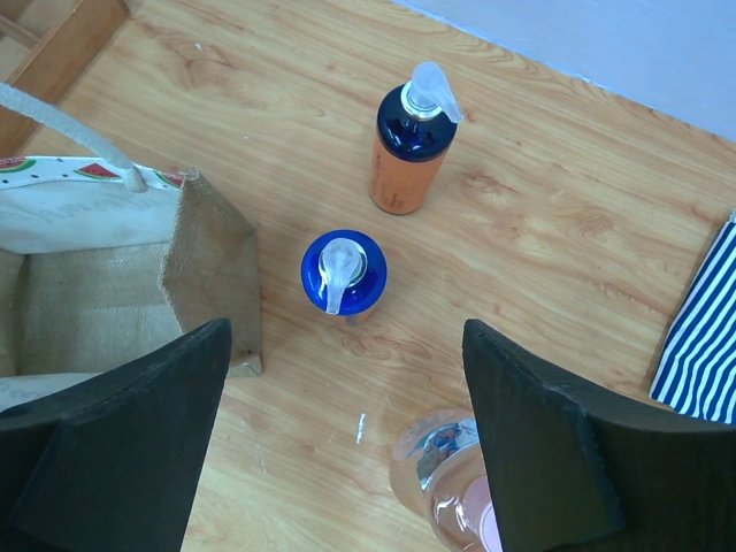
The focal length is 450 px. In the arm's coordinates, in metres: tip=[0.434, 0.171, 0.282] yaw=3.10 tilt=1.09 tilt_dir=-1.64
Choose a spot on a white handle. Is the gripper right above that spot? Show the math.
White handle: pixel (16, 100)
Going straight down, the gripper lands at: (344, 357)
Error right in the image ~ -0.153 m
Error up in the image ~ 0.108 m
Image right, in the arm's axes = (cos(yaw), sin(yaw)) = (cos(3.10), sin(3.10)) = (-0.999, 0.042)
Image up, in the arm's axes = (-sin(yaw), cos(yaw)) = (-0.042, -0.999)
Move = error right * image right + error up * image up = -0.153 * (-0.999, 0.042) + 0.108 * (-0.042, -0.999) = (0.148, -0.114) m
Goal = tip + move = (0.434, 0.171) + (0.148, -0.114) = (0.582, 0.057) m
Length of the move = sqrt(0.148**2 + (-0.114)**2) = 0.187 m
Lined up (within 0.02 m)? 0.187 >= 0.02, so no
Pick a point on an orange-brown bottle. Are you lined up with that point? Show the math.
Orange-brown bottle: pixel (420, 114)
Going straight down, the gripper lands at: (344, 357)
Error right in the image ~ 0.045 m
Error up in the image ~ 0.143 m
Image right, in the arm's axes = (cos(yaw), sin(yaw)) = (cos(3.10), sin(3.10)) = (-0.999, 0.042)
Image up, in the arm's axes = (-sin(yaw), cos(yaw)) = (-0.042, -0.999)
Move = error right * image right + error up * image up = 0.045 * (-0.999, 0.042) + 0.143 * (-0.042, -0.999) = (-0.051, -0.141) m
Goal = tip + move = (0.434, 0.171) + (-0.051, -0.141) = (0.383, 0.030) m
Length of the move = sqrt((-0.051)**2 + (-0.141)**2) = 0.150 m
Lined up (within 0.02 m)? 0.150 >= 0.02, so no
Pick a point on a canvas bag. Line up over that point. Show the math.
Canvas bag: pixel (123, 253)
Going straight down, the gripper lands at: (344, 357)
Error right in the image ~ -0.207 m
Error up in the image ~ 0.093 m
Image right, in the arm's axes = (cos(yaw), sin(yaw)) = (cos(3.10), sin(3.10)) = (-0.999, 0.042)
Image up, in the arm's axes = (-sin(yaw), cos(yaw)) = (-0.042, -0.999)
Move = error right * image right + error up * image up = -0.207 * (-0.999, 0.042) + 0.093 * (-0.042, -0.999) = (0.203, -0.102) m
Goal = tip + move = (0.434, 0.171) + (0.203, -0.102) = (0.637, 0.069) m
Length of the move = sqrt(0.203**2 + (-0.102)**2) = 0.227 m
Already lined up (within 0.02 m)? 0.227 >= 0.02, so no
